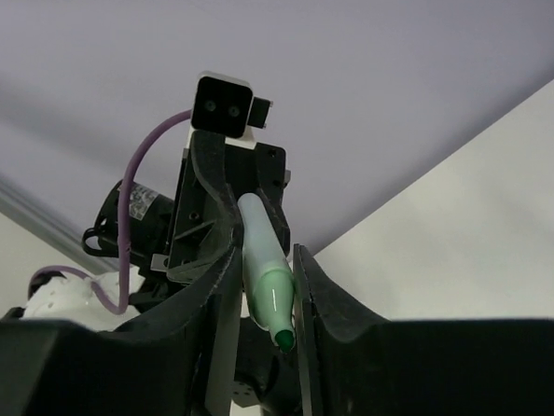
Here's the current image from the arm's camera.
- the spot at pixel (x=128, y=298) distance from lens: 0.351 metres
- the spot at pixel (x=6, y=1) z distance from camera: 0.499 metres
- sensor-to-spot at pixel (x=252, y=201) distance: 0.185 metres
- deeper object, the spot at pixel (x=265, y=158) vs the spot at pixel (x=315, y=42): the spot at pixel (x=315, y=42)
- distance camera to the spot at pixel (x=144, y=290): 0.360 metres
- the spot at pixel (x=341, y=198) distance from lens: 0.671 metres
